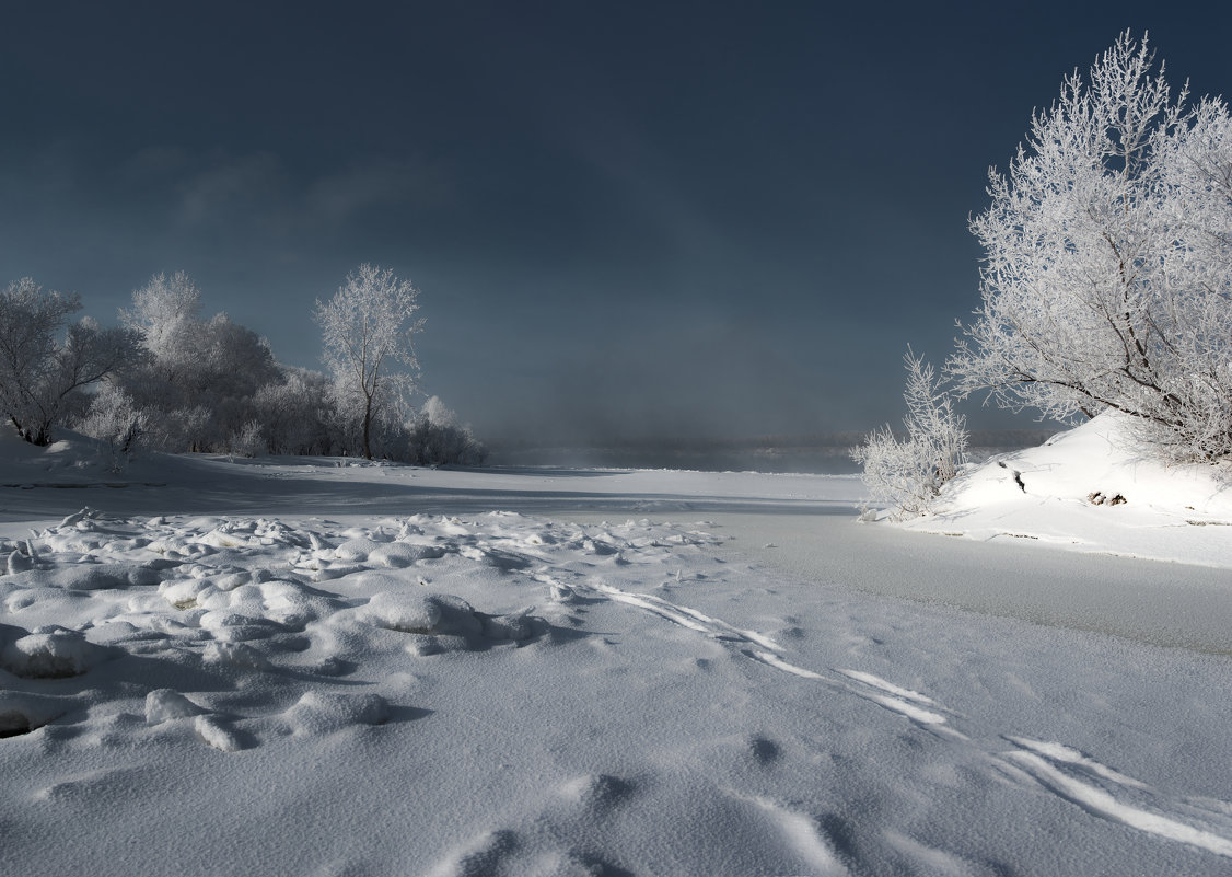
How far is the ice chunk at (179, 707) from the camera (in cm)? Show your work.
Opposite edges: (145, 721), (205, 709)
Actual size ≈ 13.0 cm
Size in the image = √((205 - 145)² + (721 - 709)²) = 61 px
Focal length ≈ 650 px
Depth = focal length × actual size / size in the image = 650 × 13.0 / 61 = 138.5 cm
